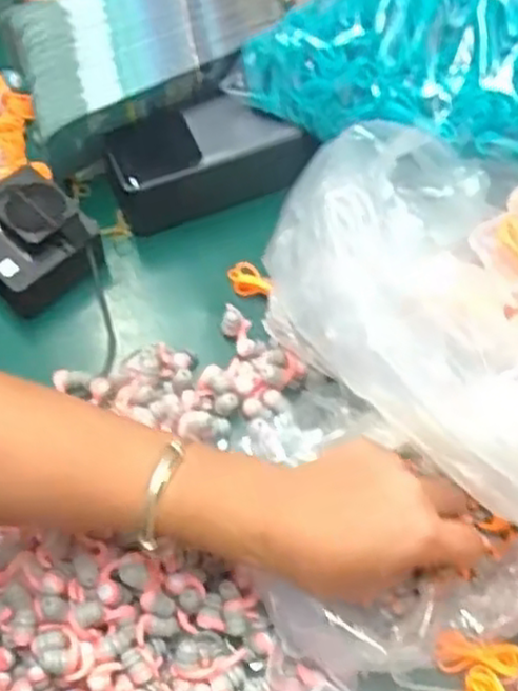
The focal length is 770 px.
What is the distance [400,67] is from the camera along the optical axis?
1.675ft

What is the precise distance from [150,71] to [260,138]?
0.264 feet

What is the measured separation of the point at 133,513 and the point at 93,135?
283 millimetres

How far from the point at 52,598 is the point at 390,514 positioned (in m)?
0.180

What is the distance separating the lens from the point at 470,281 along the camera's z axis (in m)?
0.417

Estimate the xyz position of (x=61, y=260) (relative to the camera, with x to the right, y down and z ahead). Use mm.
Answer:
(-127, -51, 513)

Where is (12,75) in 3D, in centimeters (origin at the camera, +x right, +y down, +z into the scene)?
(-17.9, -18.9, 60.4)

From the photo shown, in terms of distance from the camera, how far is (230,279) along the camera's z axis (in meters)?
0.536

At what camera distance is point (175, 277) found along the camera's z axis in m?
0.548

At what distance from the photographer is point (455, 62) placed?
1.660 feet

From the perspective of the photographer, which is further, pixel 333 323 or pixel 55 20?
pixel 55 20

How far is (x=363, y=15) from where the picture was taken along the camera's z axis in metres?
0.507

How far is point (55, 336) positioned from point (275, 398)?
0.156m

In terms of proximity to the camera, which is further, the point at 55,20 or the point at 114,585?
the point at 55,20

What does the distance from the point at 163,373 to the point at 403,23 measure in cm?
25.7

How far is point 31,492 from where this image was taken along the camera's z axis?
335 mm

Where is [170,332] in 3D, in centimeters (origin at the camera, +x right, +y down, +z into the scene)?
(-5.9, -0.6, 52.4)

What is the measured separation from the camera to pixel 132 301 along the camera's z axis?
21.40 inches

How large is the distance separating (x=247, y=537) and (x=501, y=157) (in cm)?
30.0

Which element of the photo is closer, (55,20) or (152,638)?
(152,638)

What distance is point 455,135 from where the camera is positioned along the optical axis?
1.689 ft
